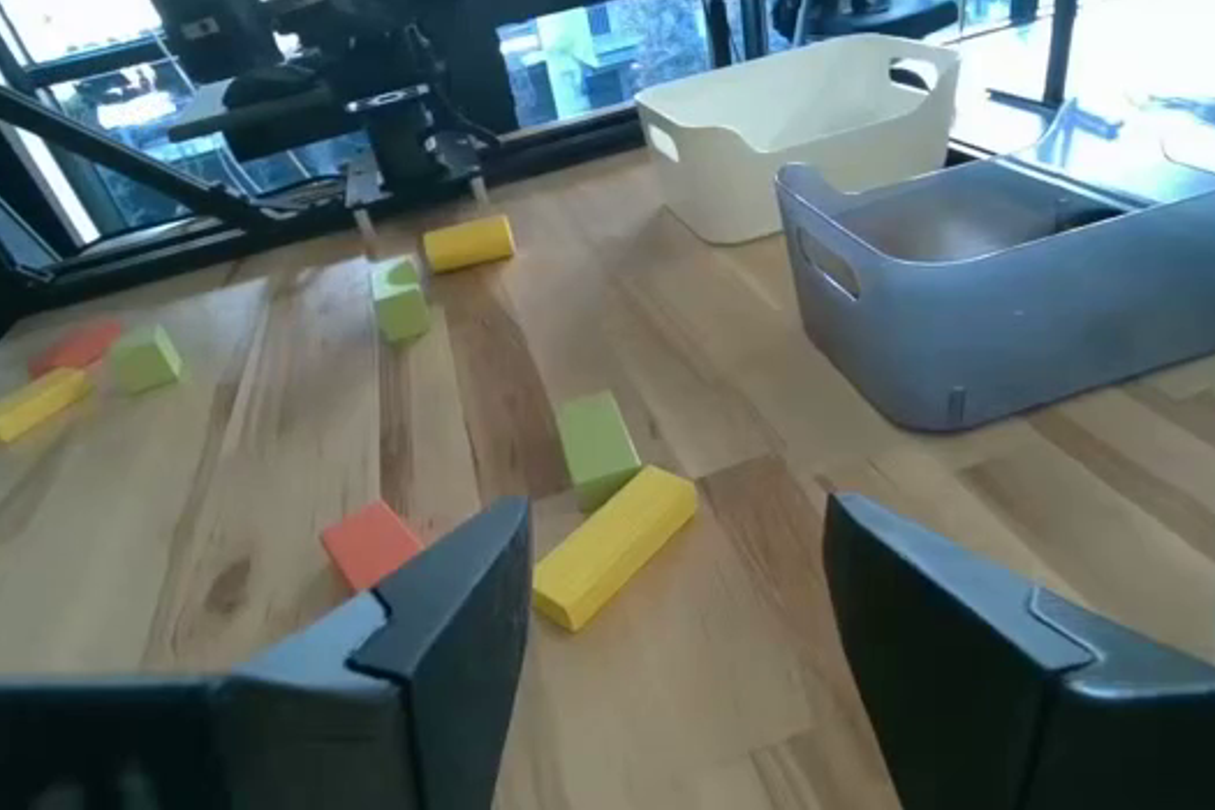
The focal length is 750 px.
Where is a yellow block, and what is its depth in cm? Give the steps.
Pixel: (626, 533)
Edges: (589, 521), (638, 570)
Span in pixels = sqrt((638 - 589)^2 + (570 - 521)^2) = 69 px
Actual span: about 2.6 cm
Distance = focal length * actual span / span in pixels = 750 * 2.6 / 69 = 28.3 cm
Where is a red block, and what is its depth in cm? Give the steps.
Pixel: (373, 545)
Edges: (339, 565), (401, 522)
Span in pixels = sqrt((401 - 339)^2 + (565 - 522)^2) = 75 px
Actual span: about 2.9 cm
Distance = focal length * actual span / span in pixels = 750 * 2.9 / 75 = 29.0 cm
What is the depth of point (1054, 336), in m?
0.28
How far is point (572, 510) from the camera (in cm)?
31.6
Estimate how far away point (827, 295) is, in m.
0.34
